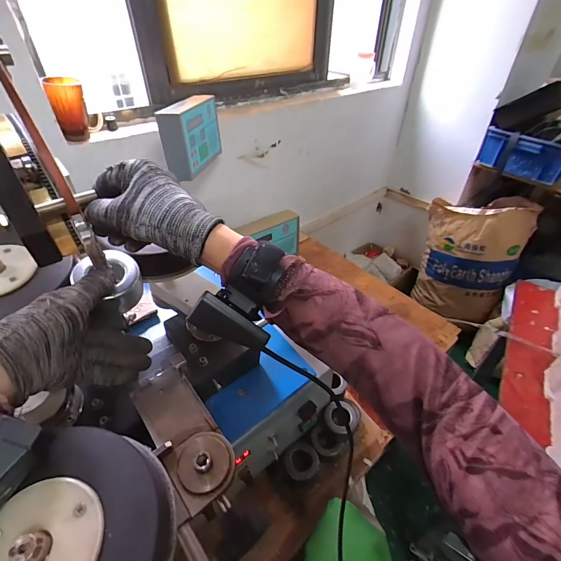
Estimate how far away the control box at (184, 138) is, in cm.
81.6
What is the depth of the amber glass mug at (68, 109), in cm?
74.2
